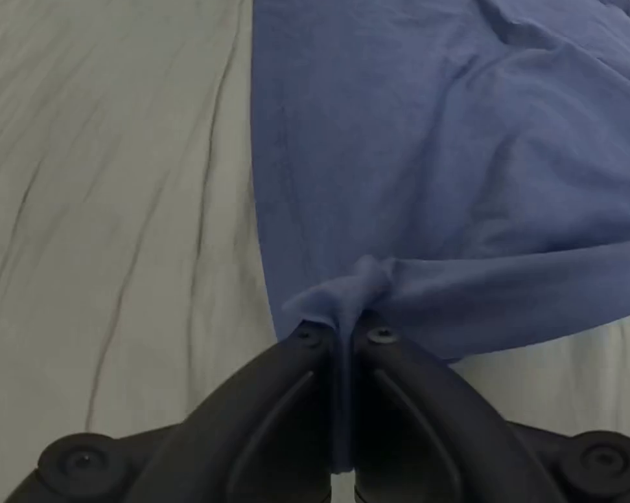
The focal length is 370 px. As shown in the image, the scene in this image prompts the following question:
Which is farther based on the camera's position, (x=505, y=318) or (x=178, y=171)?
(x=178, y=171)

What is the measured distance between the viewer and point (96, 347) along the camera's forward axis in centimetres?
14.5

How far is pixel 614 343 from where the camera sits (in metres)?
0.158

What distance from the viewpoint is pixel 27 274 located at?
151mm

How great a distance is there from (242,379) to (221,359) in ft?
0.234

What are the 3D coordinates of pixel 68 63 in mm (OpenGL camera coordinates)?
(-182, 122, -203)

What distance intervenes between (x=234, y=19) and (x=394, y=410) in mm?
263

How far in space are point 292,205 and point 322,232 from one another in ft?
0.065

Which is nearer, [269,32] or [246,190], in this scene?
[246,190]

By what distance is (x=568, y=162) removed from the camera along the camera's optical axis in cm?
18.1

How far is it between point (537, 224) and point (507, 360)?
0.068m

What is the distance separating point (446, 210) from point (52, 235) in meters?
0.199

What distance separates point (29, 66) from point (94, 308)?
0.661 feet

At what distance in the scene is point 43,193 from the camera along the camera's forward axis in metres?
0.167

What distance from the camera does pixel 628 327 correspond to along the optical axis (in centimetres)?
16.0

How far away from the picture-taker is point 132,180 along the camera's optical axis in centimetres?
17.5

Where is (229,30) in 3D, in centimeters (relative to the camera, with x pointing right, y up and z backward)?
(-6.3, 15.1, -22.1)

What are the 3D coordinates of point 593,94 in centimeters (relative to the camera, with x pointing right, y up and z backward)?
(21.0, 10.6, -20.5)

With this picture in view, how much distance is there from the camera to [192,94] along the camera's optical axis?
0.198m

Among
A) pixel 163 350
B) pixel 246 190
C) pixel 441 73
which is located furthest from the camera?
pixel 441 73

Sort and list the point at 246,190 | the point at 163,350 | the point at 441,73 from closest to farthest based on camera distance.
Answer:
the point at 163,350, the point at 246,190, the point at 441,73

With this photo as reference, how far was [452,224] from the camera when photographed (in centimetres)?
16.9

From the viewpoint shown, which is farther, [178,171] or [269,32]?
[269,32]
